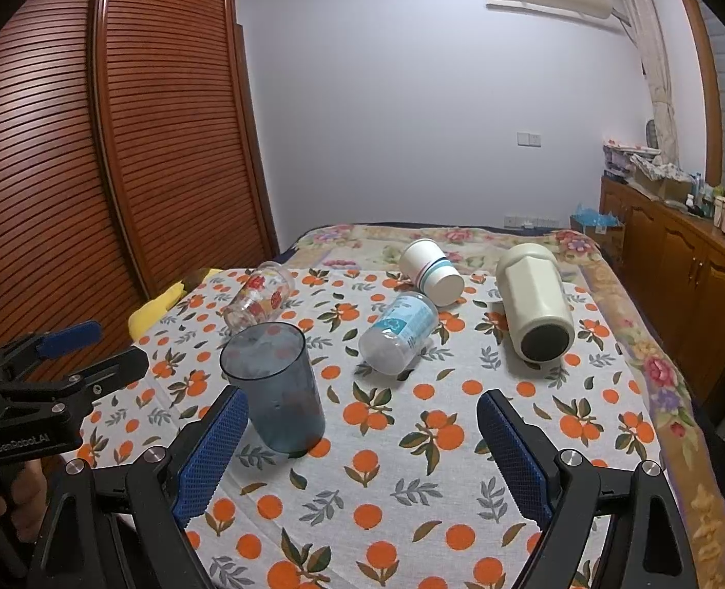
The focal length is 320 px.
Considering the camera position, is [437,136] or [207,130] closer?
[207,130]

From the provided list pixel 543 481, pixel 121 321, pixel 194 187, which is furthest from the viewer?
pixel 194 187

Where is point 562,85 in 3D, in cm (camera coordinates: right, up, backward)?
(135.2, 143.4, -146.9)

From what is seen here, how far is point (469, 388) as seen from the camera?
0.957 ft

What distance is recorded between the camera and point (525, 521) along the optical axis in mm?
164

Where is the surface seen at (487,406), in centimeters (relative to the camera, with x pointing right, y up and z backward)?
(4.5, -4.1, -10.3)

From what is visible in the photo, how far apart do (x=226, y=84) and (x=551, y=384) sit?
1483mm

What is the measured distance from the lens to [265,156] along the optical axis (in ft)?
7.48

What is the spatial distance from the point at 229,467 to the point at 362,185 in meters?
2.23

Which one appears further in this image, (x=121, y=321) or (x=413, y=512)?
(x=121, y=321)

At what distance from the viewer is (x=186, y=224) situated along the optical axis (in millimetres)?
960

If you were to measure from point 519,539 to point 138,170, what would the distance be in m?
1.12

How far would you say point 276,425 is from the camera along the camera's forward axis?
8.81 inches

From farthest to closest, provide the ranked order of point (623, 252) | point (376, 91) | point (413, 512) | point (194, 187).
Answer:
point (376, 91), point (623, 252), point (194, 187), point (413, 512)

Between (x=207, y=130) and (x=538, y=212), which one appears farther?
(x=538, y=212)

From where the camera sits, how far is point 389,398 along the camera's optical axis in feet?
0.97

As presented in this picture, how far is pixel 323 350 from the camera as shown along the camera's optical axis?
14.50 inches

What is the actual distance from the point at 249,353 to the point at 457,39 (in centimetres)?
228.5

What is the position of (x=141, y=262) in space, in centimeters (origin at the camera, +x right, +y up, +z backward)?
(-66.4, 10.1, -77.8)

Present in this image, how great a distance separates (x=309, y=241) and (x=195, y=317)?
40.49 inches

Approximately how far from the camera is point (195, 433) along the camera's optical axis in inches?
3.14

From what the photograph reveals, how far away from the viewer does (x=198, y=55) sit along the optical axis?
840 millimetres

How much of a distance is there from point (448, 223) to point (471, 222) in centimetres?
17.0
